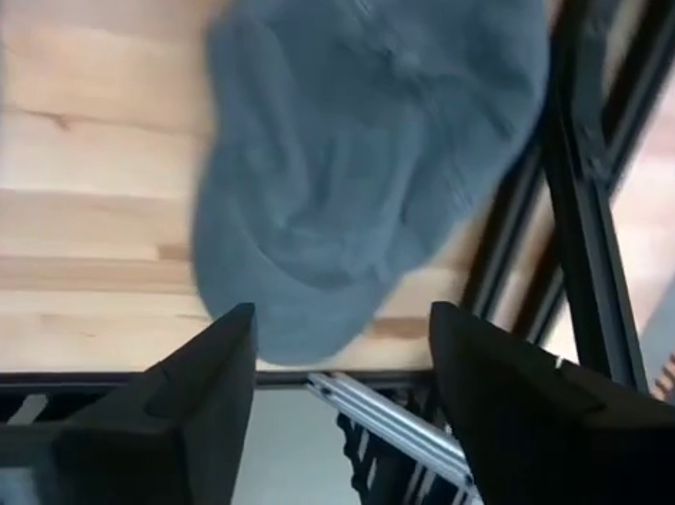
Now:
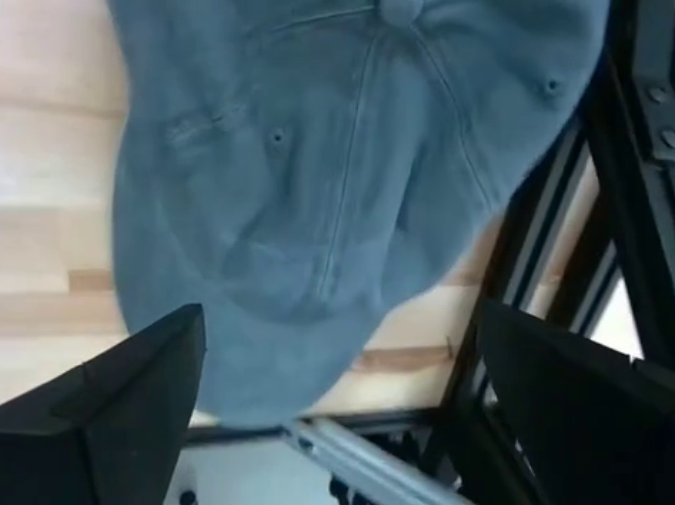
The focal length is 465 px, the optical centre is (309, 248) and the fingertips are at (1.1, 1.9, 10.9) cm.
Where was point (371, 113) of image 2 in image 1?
[384, 138]
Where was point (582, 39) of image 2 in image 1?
[530, 93]
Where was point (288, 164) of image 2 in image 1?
[323, 174]
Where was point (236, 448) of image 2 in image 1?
[273, 390]
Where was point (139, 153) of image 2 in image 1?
[221, 163]
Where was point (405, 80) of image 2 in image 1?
[410, 114]
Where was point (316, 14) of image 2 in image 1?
[346, 69]
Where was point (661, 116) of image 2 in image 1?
[591, 147]
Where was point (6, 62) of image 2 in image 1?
[135, 98]
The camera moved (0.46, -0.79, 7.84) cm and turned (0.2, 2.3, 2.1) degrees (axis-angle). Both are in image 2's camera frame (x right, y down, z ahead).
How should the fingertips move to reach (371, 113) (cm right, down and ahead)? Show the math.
In image 1: (384, 138)
Lens distortion: small
Corrected for the turn = (384, 138) rotated by (-0.2, -2.3, -2.1) degrees = (361, 138)
Disparity in y = 138 - 113 = 25 px
Pixels from centre = 138 - 248 = -110 px
Depth = (focal length * move down - pixels from centre * move ahead) / disparity = (465 * (-0.79) - (-110) * 7.84) / 25 = (-367.35 - (-862.4)) / 25 = 495.05 / 25 = 19.8 cm
Right of the camera = (x - centre x) * depth / focal length = (371 - 309) * 19.8 / 465 = 2.6 cm
Down from the camera = (y - centre y) * depth / focal length = (113 - 248) * 19.8 / 465 = -5.7 cm
Offset = (right, down, depth) - fingertips = (2.6, -5.7, 19.8) - (1.1, 1.9, 10.9) = (1.5, -7.6, 8.9) cm
Between the fingers? no
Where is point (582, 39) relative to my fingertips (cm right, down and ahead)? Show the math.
In image 1: (530, 93)
Lens distortion: small
Corrected for the turn = (530, 93) rotated by (-0.2, -2.3, -2.1) degrees = (502, 90)
Disparity in x = 502 - 582 = -80 px
Pixels from centre = 502 - 309 = 193 px
Depth = (focal length * move right - pixels from centre * move ahead) / disparity = (465 * 0.46 - 193 * 7.84) / (-80) = (213.9 - 1513.12) / (-80) = -1299.22 / (-80) = 16.2 cm
Right of the camera: about 9.7 cm
Down from the camera: about -7.4 cm
Offset = (right, down, depth) - fingertips = (9.7, -7.4, 16.2) - (1.1, 1.9, 10.9) = (8.6, -9.3, 5.3) cm
Between the fingers? no
